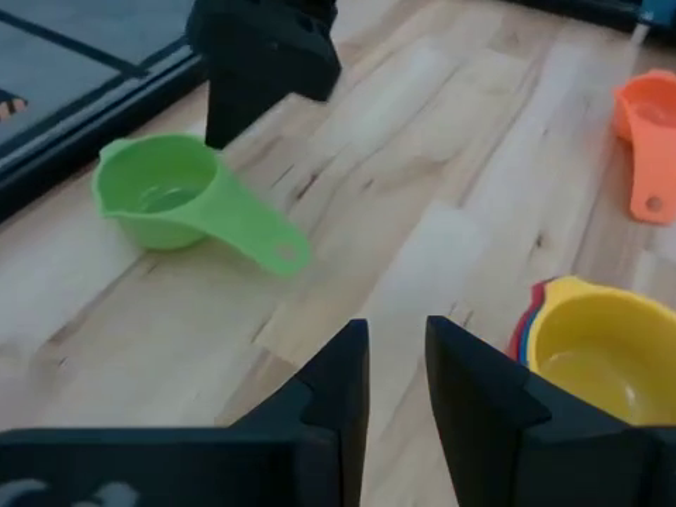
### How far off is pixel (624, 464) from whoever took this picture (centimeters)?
Pixel (624, 464) sits about 3.8 centimeters away.

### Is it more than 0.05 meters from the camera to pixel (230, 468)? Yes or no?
No.

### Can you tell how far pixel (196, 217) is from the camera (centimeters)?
Approximately 25.0 centimeters.

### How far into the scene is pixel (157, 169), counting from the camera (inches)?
Close to 11.8 inches.

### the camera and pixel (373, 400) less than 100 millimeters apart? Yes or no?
No.

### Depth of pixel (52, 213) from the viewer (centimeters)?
Depth: 30.5 centimeters.

